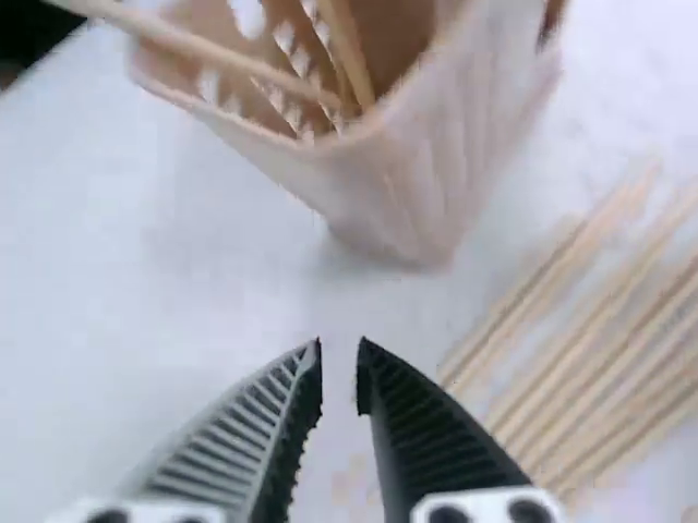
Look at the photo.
nearest pick (pixel (17, 195), pixel (598, 408)) = pixel (598, 408)
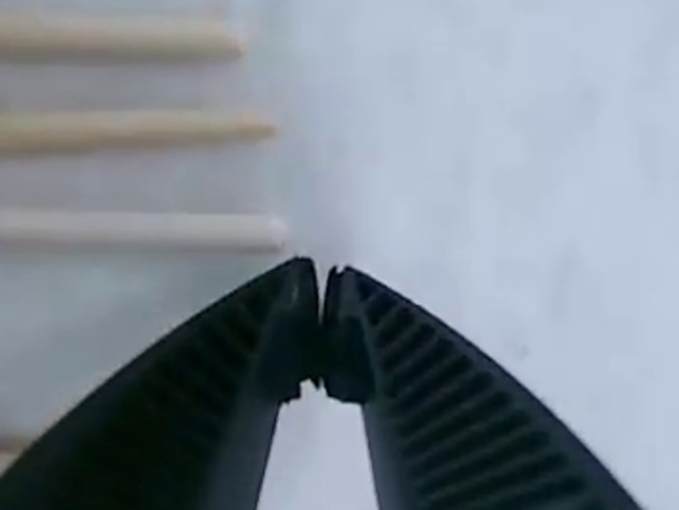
nearest pick (pixel (444, 417), pixel (81, 246)) = pixel (444, 417)
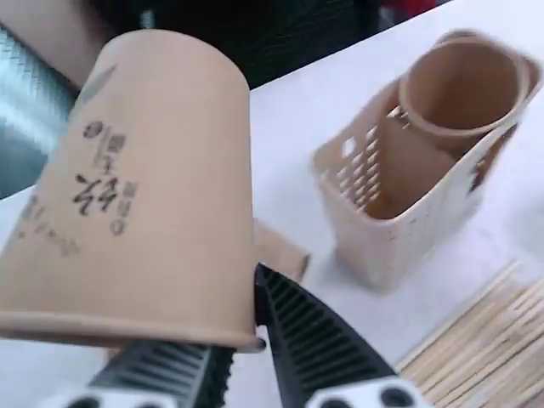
nearest pick (pixel (439, 354), pixel (456, 84)) = pixel (456, 84)
